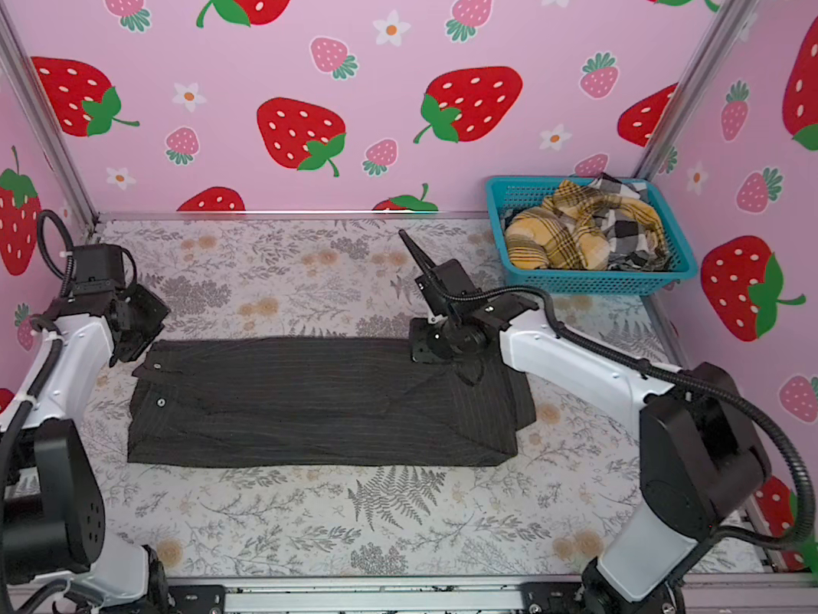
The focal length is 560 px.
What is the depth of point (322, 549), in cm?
81.2
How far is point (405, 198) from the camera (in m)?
1.24
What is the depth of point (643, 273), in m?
1.01
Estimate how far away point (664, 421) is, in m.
0.46
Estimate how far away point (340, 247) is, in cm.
118.2
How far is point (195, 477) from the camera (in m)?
0.88
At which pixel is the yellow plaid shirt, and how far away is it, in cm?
(566, 230), 107.3 cm
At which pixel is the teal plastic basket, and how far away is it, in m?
(557, 234), 1.060 m
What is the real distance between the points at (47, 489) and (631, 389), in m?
0.50
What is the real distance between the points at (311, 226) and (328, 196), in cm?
7.9
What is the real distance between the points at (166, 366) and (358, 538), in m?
0.42
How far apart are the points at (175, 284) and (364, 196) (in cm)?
44.4
